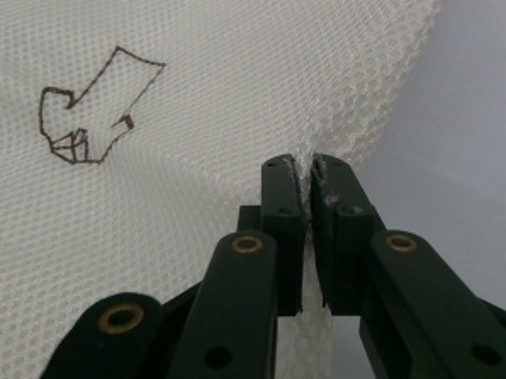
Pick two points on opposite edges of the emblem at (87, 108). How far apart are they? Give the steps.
Real size ≈ 6.4 cm
Opposite edges: (61, 159), (120, 47)
Apparent size = sqrt((120 - 61)^2 + (159 - 47)^2) = 127 px
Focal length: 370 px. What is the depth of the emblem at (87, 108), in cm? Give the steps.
Depth = focal length * real size / apparent size = 370 * 6.4 / 127 = 18.6 cm
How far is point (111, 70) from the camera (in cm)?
18.7
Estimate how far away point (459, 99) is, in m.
0.156
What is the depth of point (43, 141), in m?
0.177
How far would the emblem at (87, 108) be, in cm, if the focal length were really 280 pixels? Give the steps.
Depth = focal length * real size / apparent size = 280 * 6.4 / 127 = 14.1 cm
